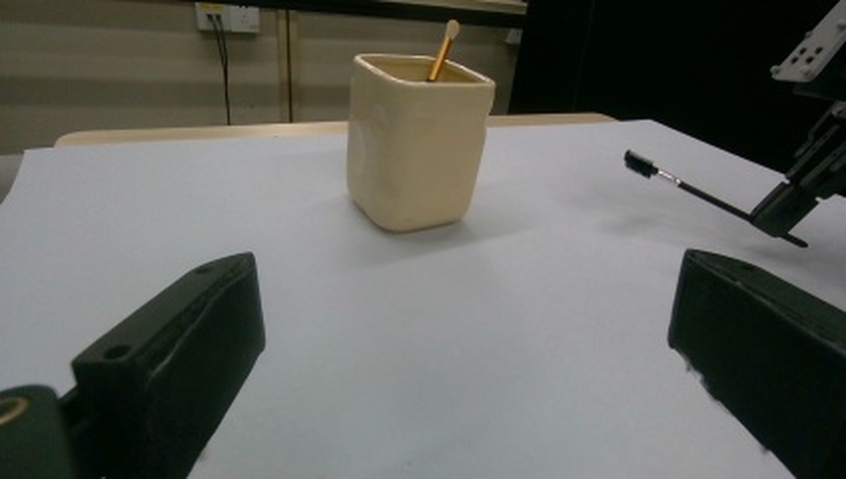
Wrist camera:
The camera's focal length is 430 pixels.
For the beige square cup, the width is 98 mm.
